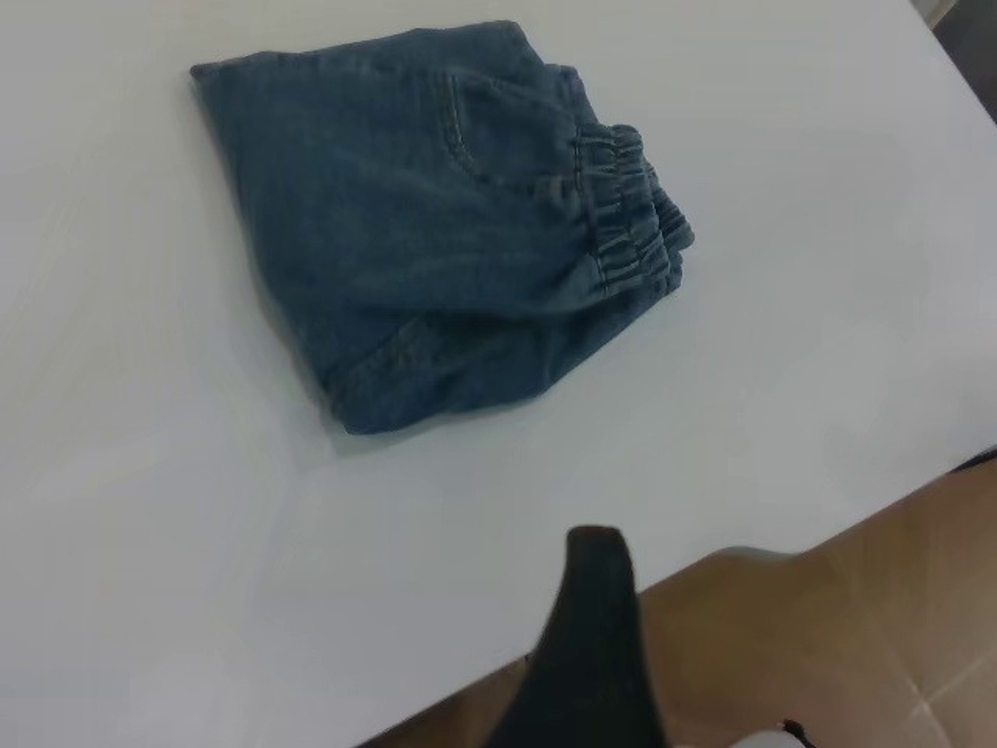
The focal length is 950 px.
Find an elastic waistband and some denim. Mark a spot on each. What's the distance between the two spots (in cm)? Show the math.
Elastic waistband: at (642, 232), depth ≈ 56.3 cm
Denim: at (458, 234), depth ≈ 55.3 cm
Gap across the image ≈ 10.8 cm
Depth gap = 56.3 - 55.3 = 1.0 cm
Distance = sqrt(gap across the image^2 + depth gap^2) = sqrt(10.8^2 + 1.0^2) = 10.8 cm
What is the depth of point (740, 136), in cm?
71.7
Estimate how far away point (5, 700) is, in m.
0.43
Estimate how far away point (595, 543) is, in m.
0.12
